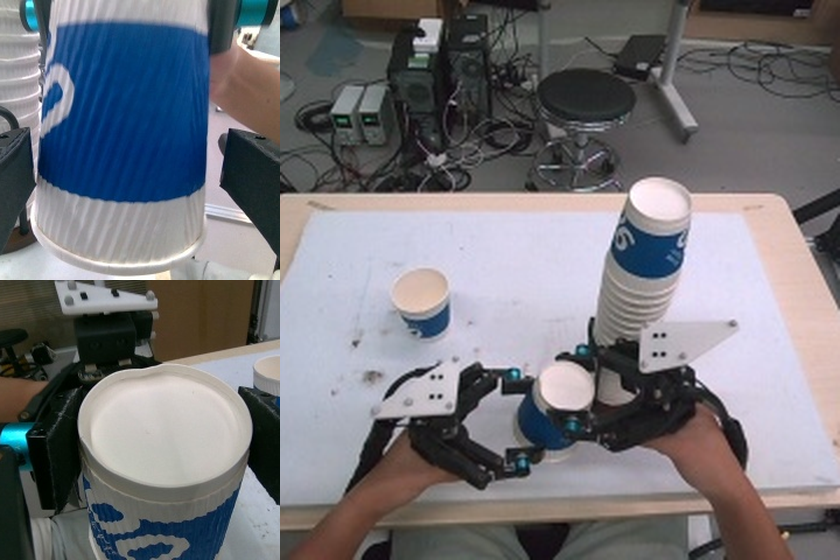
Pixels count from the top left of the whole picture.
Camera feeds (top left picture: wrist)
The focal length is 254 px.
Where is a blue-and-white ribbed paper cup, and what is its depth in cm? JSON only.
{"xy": [120, 145], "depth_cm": 7.5}
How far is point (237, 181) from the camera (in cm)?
9.1
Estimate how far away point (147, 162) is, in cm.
7.6
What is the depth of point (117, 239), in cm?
7.9
